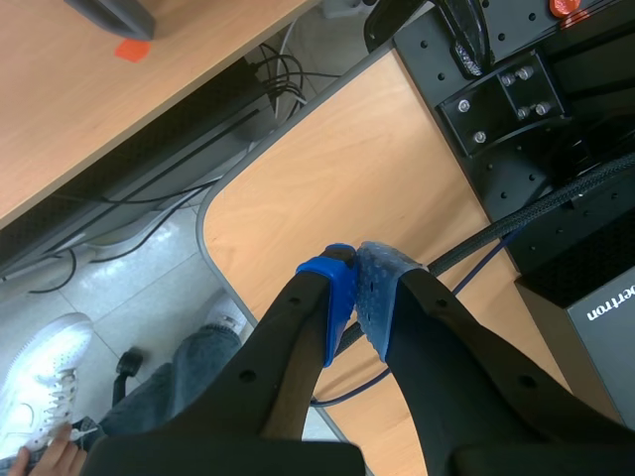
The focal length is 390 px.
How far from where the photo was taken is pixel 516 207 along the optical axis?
357 millimetres

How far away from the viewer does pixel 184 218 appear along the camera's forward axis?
1050 mm

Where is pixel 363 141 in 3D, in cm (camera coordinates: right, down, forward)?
(3.8, -9.2, 34.2)

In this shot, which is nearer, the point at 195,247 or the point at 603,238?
the point at 603,238

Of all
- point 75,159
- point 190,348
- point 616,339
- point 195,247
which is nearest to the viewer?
point 616,339

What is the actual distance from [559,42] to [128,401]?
908 mm

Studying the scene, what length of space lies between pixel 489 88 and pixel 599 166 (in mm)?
103

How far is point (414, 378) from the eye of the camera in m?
0.097

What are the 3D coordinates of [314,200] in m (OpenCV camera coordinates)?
(-0.006, -0.040, 0.350)

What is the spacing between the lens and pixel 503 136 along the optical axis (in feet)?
1.067

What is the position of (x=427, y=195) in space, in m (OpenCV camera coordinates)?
(0.097, -0.046, 0.357)

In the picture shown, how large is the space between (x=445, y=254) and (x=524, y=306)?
0.114 meters

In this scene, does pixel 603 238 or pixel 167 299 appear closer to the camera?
pixel 603 238

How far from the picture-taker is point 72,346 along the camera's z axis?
1.979 ft

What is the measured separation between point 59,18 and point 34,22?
2.0cm

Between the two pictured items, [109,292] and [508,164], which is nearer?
[508,164]

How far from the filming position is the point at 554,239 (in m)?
0.365

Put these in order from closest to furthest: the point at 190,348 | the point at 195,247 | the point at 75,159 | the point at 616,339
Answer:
1. the point at 616,339
2. the point at 75,159
3. the point at 190,348
4. the point at 195,247

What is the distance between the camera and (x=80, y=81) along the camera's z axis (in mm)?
328

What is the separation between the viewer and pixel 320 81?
99.3 centimetres

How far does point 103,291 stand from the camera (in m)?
1.074

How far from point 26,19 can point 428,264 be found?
0.401m

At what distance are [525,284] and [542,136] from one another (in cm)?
13.4
